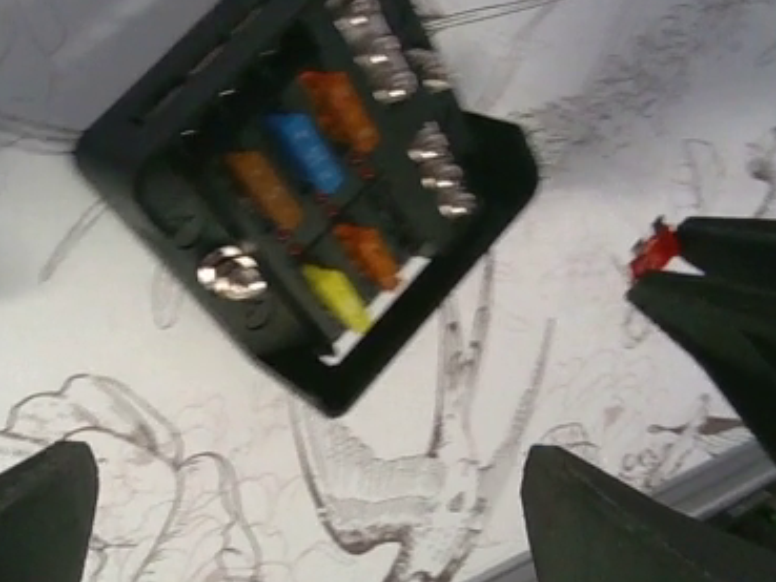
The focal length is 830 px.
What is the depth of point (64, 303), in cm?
18.7
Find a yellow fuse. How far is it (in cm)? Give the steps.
Pixel: (327, 282)
Edge pixels: (313, 265), (368, 328)
Size in the image = √((368 - 313)² + (328 - 265)²) = 84 px
Actual size ≈ 2.0 cm
Distance from the camera = focal length · actual size / size in the image = 830 · 2.0 / 84 = 19.8 cm
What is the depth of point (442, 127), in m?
0.206
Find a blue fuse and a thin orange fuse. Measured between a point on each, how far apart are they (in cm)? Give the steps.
Blue fuse: pixel (295, 127), depth ≈ 16.8 cm
Thin orange fuse: pixel (253, 169), depth ≈ 16.6 cm
Offset in the image plane ≈ 1.2 cm
Depth offset = 16.8 - 16.6 = 0.2 cm
Distance = √(offset in the image plane² + depth offset²) = √(1.2² + 0.2²) = 1.2 cm
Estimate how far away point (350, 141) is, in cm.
18.0
